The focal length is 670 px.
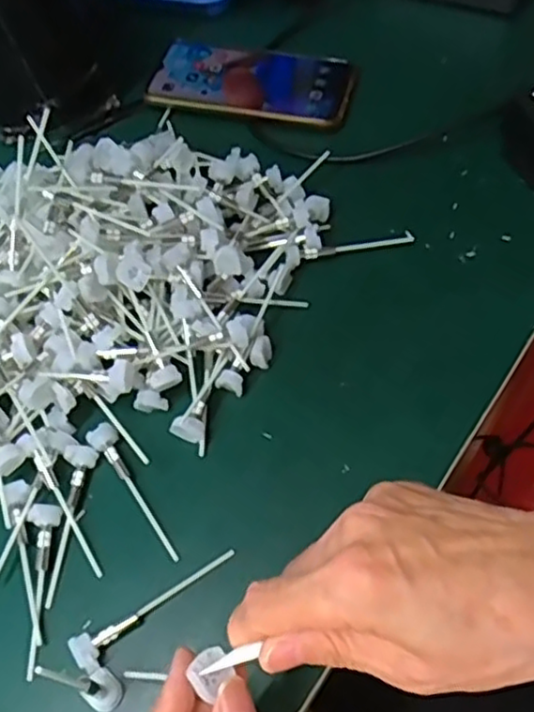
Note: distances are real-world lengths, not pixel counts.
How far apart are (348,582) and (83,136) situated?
0.451 meters

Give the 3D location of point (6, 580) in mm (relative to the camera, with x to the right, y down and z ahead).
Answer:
(-143, 123, 365)

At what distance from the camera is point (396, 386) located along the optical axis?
416 millimetres

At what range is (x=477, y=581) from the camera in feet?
0.731

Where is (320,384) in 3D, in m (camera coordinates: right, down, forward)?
(0.033, 0.017, 0.416)

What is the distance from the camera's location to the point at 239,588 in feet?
1.175

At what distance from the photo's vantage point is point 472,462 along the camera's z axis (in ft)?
3.070

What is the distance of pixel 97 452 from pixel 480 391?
0.235 metres

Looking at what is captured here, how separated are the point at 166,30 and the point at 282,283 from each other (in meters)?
0.329

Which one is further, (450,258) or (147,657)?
(450,258)

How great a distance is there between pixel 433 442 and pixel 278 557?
0.113 m

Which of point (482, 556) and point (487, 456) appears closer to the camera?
point (482, 556)

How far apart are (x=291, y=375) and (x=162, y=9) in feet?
1.305

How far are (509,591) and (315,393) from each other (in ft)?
0.673

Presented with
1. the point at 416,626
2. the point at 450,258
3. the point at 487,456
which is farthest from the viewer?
the point at 487,456

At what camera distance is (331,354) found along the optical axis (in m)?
0.427

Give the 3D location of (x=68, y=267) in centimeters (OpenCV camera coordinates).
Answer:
(-12.1, -5.3, 40.7)

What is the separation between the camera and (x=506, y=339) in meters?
0.429

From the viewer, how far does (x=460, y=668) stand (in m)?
0.221

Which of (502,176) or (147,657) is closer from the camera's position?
(147,657)

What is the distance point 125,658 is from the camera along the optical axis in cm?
34.3

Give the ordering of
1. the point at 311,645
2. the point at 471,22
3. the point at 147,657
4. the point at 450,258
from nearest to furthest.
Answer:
the point at 311,645 → the point at 147,657 → the point at 450,258 → the point at 471,22

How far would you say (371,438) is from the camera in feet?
1.299
